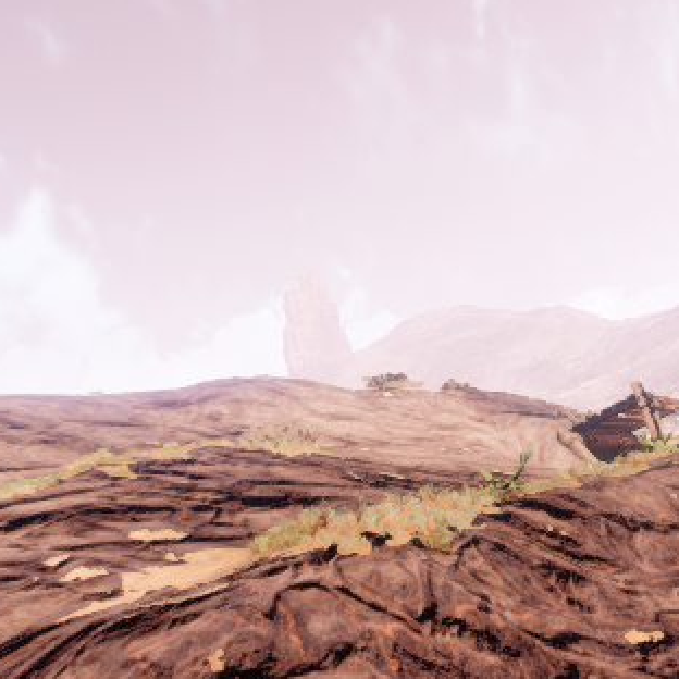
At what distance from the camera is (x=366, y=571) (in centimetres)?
512

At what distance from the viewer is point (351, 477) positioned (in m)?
10.3

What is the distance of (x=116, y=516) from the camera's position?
816cm

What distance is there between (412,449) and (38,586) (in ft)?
27.2

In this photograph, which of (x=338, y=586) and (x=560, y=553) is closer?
(x=338, y=586)

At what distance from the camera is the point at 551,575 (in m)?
5.84

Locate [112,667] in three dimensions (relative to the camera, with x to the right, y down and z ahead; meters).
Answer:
(-1.37, 2.08, 4.65)

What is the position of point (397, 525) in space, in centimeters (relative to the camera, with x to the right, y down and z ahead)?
(51, 157, 574)

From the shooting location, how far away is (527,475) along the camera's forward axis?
12202mm

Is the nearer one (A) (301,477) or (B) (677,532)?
(B) (677,532)

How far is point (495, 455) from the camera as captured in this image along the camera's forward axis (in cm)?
1424

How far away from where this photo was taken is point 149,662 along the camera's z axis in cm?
457

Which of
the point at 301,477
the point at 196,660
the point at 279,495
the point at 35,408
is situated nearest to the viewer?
the point at 196,660

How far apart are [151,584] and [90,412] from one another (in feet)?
29.2

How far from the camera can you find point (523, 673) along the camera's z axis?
451 cm

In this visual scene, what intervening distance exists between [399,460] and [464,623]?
754cm

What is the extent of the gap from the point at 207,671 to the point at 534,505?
157 inches

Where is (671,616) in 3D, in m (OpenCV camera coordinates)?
(2.83, 2.40, 5.42)

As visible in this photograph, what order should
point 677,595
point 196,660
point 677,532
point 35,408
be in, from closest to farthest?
point 196,660 → point 677,595 → point 677,532 → point 35,408

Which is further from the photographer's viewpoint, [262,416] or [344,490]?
[262,416]

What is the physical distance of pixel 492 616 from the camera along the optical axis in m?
4.93

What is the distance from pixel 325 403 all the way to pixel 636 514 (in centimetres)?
1021

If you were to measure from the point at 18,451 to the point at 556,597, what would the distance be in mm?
9722
